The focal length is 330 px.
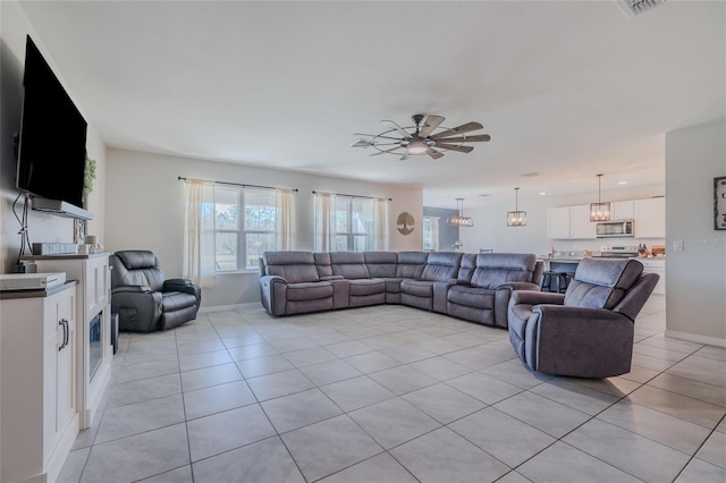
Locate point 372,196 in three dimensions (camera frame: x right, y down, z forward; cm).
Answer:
(22, -100, 735)

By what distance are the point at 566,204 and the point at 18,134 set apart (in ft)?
33.6

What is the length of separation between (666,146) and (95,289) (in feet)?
19.9

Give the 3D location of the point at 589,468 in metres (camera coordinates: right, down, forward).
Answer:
(1.13, 1.13, 1.64)

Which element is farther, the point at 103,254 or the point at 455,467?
the point at 103,254

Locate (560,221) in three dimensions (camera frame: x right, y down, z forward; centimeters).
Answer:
(525, -53, 874)

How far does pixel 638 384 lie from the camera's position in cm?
266

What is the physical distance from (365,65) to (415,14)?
635 mm

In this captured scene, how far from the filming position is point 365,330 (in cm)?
427

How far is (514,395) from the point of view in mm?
2461

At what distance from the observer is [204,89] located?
2920 millimetres

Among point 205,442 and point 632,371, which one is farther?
point 632,371

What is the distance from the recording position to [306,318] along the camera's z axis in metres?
5.00

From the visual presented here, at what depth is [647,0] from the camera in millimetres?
1800

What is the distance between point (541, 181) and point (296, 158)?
515 cm

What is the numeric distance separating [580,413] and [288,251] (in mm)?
4776

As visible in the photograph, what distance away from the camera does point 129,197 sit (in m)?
4.83

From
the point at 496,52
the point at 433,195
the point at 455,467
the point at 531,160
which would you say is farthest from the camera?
the point at 433,195

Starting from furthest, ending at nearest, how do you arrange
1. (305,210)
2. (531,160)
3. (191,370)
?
1. (305,210)
2. (531,160)
3. (191,370)

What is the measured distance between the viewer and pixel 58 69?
2607 millimetres

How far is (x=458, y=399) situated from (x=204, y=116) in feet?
11.9

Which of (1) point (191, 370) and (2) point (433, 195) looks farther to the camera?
(2) point (433, 195)

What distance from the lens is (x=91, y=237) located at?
10.0 ft
